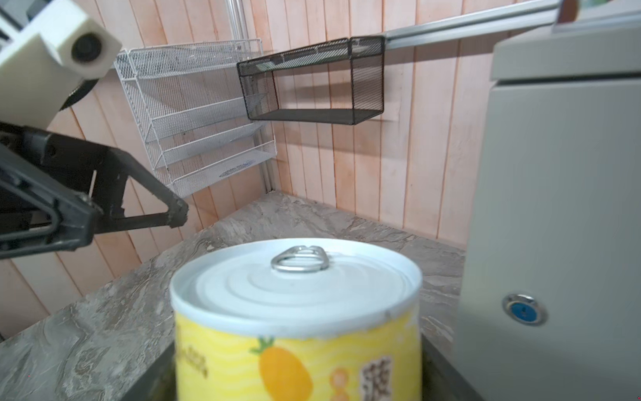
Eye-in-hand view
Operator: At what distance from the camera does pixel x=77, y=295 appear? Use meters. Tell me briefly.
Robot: Roughly 0.573 m.
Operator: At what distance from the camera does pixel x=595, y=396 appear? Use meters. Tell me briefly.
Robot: Roughly 0.212 m.
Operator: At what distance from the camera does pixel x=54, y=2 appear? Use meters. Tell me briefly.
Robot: Roughly 0.124 m.
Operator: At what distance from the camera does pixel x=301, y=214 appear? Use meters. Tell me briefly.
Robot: Roughly 0.735 m.
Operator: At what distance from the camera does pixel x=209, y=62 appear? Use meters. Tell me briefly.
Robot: Roughly 0.622 m.
